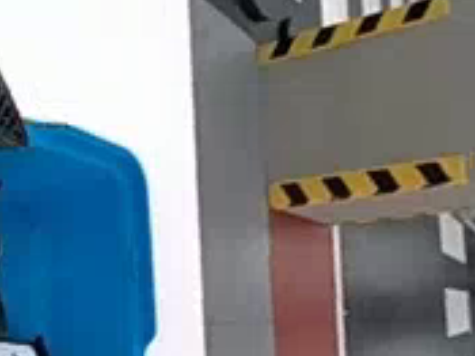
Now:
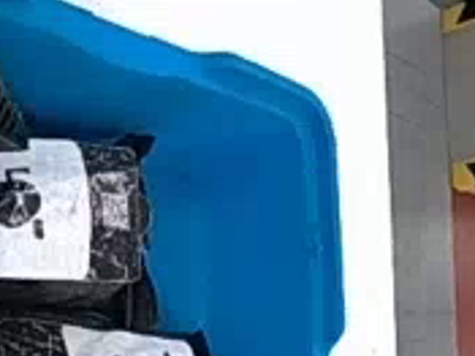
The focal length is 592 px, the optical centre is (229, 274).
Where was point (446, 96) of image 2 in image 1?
[262, 122]
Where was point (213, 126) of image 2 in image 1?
[50, 173]
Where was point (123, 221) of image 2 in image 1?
out of view
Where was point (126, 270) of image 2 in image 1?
out of view
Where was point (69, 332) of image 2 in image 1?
out of view
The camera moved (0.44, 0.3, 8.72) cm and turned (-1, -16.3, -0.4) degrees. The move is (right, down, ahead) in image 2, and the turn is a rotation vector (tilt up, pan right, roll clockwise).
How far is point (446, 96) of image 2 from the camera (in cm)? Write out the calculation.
Match in image 1: (262, 122)
Lens distortion: small
Without the rotation = (262, 122) rotated by (1, 16.3, 0.4) degrees = (440, 102)
Shift in x = 440 - 446 = -6 px, too small to triangulate
Estimated depth ~ 232.0 cm
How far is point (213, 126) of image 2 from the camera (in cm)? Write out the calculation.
Match in image 1: (50, 173)
Lens distortion: small
Without the rotation = (50, 173) rotated by (1, 16.3, 0.4) degrees = (224, 166)
Shift in y = 166 - 126 = 40 px
Pixels from centre = 166 - 274 = -108 px
Depth = (focal length * move down - pixels from centre * move ahead) / shift = (592 * 0.3 - (-108) * 8.72) / 40 = (177.6 - (-941.76)) / 40 = 1119.36 / 40 = 28.0 cm
